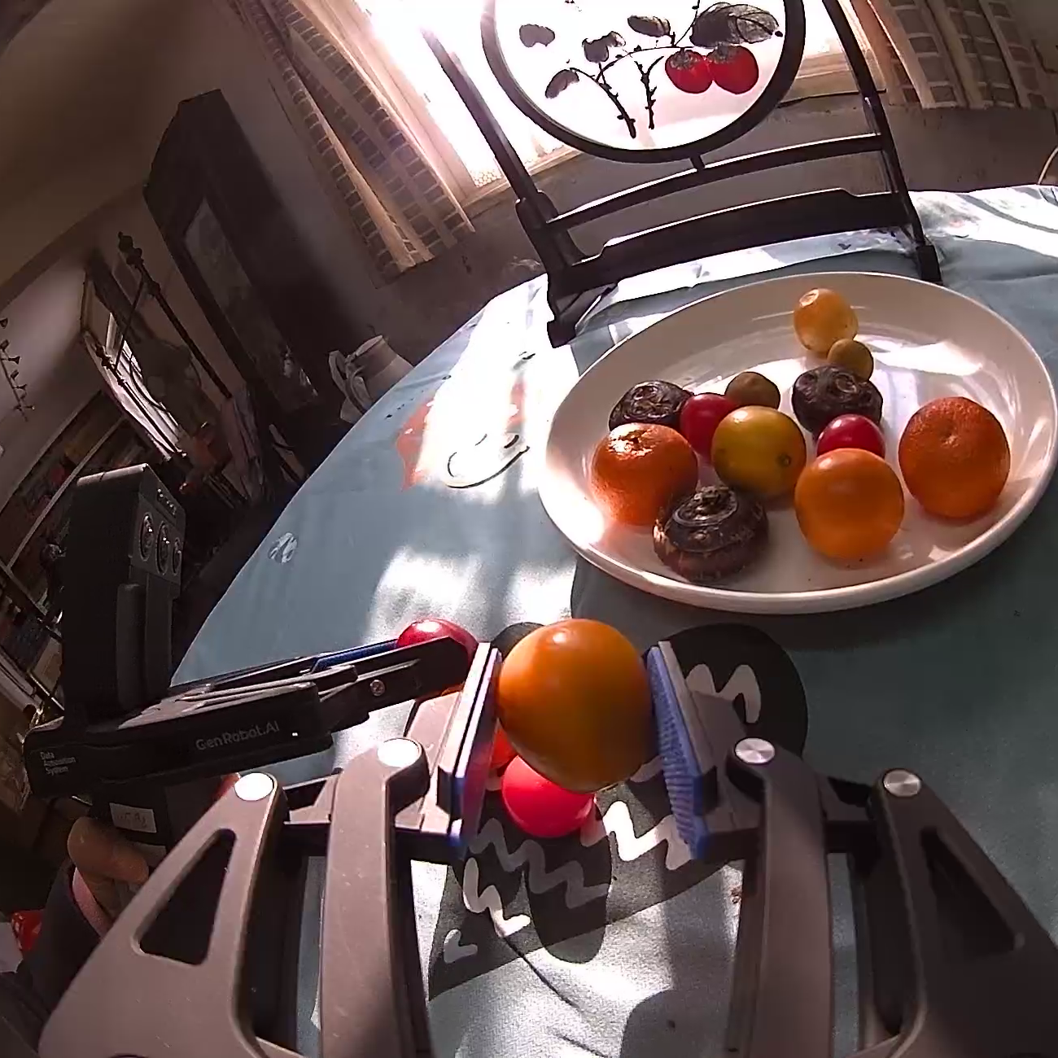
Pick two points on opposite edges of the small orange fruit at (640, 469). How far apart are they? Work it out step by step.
Real span: about 4.4 cm
Edge pixels: (600, 504), (681, 435)
Span in the image = sqrt((681 - 600)^2 + (504 - 435)^2) = 106 px
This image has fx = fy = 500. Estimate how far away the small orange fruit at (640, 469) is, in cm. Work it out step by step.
Distance = focal length * real span / span in the image = 500 * 4.4 / 106 = 20.8 cm
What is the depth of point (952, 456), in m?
0.133
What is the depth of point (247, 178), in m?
1.024
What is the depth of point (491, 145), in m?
0.378
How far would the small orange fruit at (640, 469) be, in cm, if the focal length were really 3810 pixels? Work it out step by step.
Distance = focal length * real span / span in the image = 3810 * 4.4 / 106 = 158.2 cm
